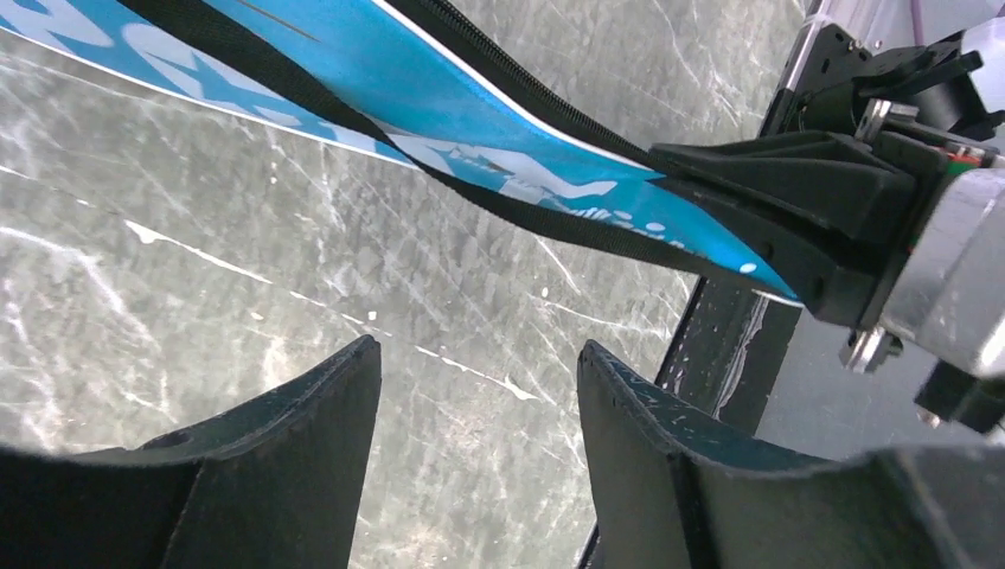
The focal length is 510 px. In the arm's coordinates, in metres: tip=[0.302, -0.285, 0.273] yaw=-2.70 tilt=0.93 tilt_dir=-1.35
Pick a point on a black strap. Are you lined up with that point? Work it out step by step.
Black strap: at (235, 44)
Spot straight below the gripper: (399, 312)
Offset right in the picture ≈ -0.081 m
Offset up in the picture ≈ 0.110 m
Picture right, in the arm's axes = (cos(yaw), sin(yaw)) = (cos(-2.70), sin(-2.70)) = (-0.904, -0.427)
Picture up, in the arm's axes = (-sin(yaw), cos(yaw)) = (0.427, -0.904)
Move = offset right · picture right + offset up · picture up = -0.081 · (-0.904, -0.427) + 0.110 · (0.427, -0.904) = (0.120, -0.065) m
New position = tip + move = (0.302, -0.285) + (0.120, -0.065) = (0.422, -0.350) m
Distance to move = √(0.120² + (-0.065)²) = 0.136 m
Lined up (within 0.02 m)? 0.136 ≥ 0.02, so no
